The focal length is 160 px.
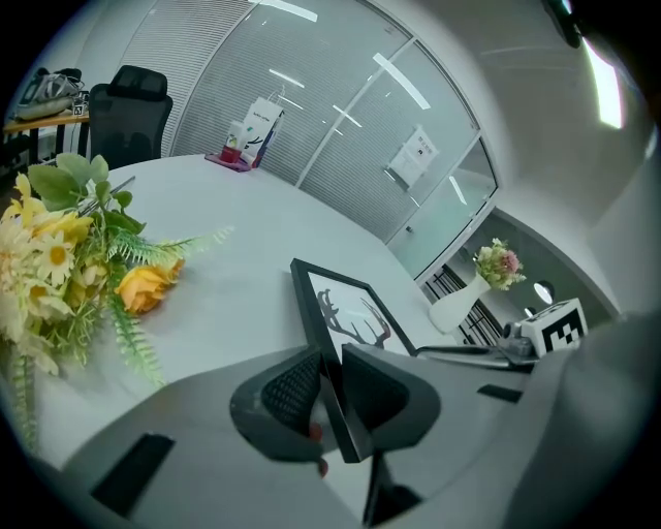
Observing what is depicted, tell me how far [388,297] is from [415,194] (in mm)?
1402

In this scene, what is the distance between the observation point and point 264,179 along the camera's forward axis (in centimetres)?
53.5

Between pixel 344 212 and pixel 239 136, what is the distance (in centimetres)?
106.0

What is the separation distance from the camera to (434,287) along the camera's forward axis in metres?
1.995

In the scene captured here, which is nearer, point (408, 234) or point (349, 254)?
point (349, 254)

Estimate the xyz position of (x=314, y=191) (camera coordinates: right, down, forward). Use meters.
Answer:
(-0.118, -0.599, 1.191)

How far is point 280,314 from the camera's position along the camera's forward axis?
6.22 inches

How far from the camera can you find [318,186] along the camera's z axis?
117.2 cm

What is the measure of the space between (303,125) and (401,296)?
1.242m

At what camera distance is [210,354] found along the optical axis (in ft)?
0.297

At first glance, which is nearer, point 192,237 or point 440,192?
point 192,237

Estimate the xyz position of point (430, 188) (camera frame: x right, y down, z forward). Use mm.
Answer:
(993, -756, 1285)

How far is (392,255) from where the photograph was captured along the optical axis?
829 millimetres

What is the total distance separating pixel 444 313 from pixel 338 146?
123.7 cm

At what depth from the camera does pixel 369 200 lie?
4.285 ft

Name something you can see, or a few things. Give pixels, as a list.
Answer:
- black office chair (130, 107)

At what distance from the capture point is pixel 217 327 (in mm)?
109

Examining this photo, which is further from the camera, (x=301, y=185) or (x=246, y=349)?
(x=301, y=185)
